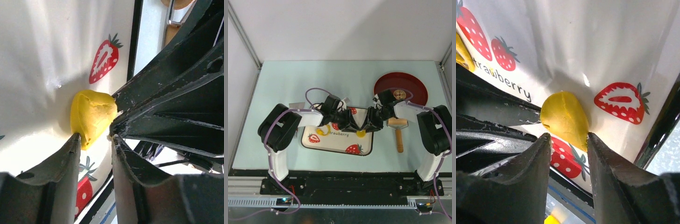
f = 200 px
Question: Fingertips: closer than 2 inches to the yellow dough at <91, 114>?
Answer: yes

